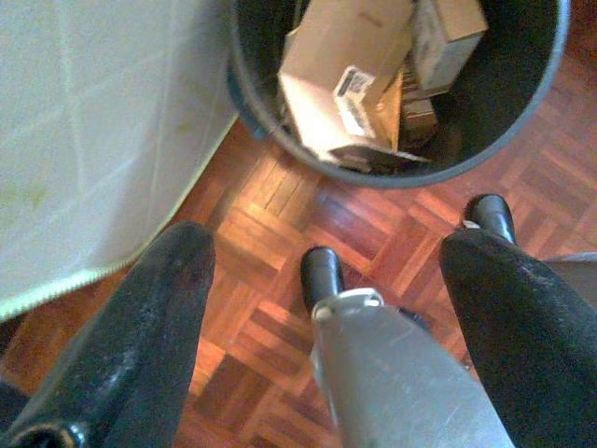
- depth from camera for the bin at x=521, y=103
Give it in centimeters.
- ~33 centimeters
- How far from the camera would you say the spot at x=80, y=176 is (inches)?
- ~13 inches
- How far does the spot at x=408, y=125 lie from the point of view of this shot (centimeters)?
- ~48 centimeters
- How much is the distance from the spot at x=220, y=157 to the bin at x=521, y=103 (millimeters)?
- ~442 millimeters
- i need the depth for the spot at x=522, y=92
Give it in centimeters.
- ~34 centimeters
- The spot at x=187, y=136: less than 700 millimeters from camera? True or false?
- true
